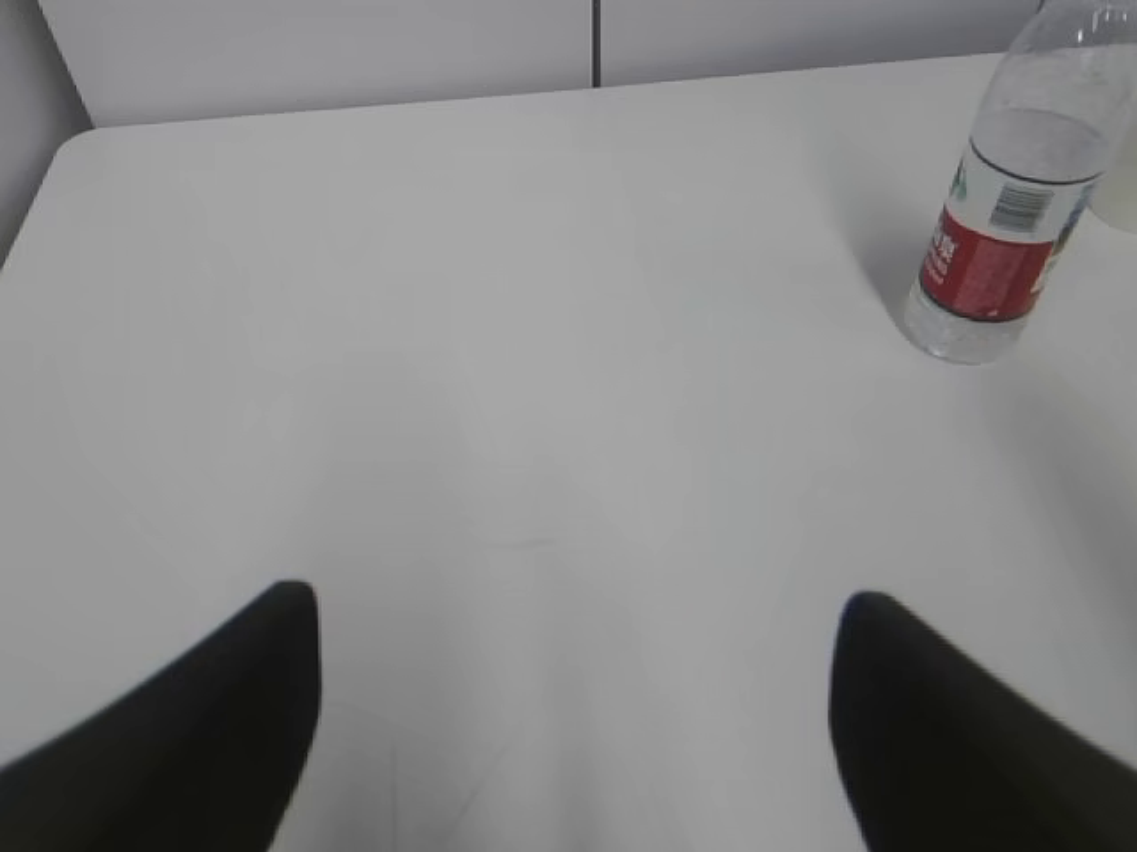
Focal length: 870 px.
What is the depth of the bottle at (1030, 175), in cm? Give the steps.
True size ≈ 5.9 cm
Opposite edges: (967, 147), (1088, 202)
Size in the image = √((1088 − 967)² + (202 − 147)²) = 133 px
Distance = focal length × true size ÷ size in the image = 870 × 5.9 ÷ 133 = 38.6 cm
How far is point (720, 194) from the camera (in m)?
0.621
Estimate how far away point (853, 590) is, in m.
0.400
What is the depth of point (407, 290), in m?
0.558
